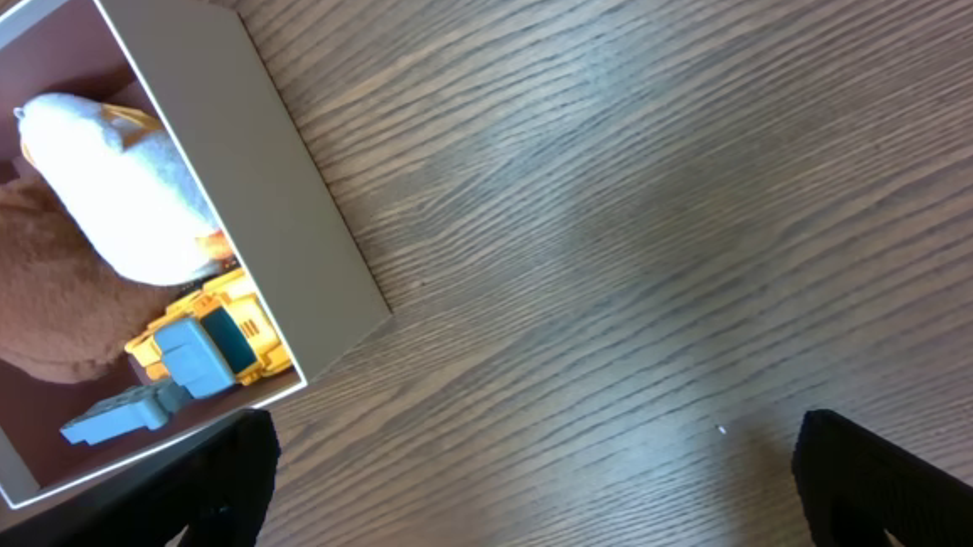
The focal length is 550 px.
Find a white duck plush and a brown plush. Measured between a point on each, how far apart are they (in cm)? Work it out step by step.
White duck plush: at (100, 148), depth ≈ 25.4 cm
Brown plush: at (73, 310), depth ≈ 26.8 cm
Difference across the image ≈ 8.2 cm
Depth difference = 26.8 - 25.4 = 1.4 cm
Distance = sqrt(difference across the image^2 + depth difference^2) = sqrt(8.2^2 + 1.4^2) = 8.3 cm
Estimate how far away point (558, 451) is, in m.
0.319
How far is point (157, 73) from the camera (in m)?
0.227
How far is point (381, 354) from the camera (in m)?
0.327
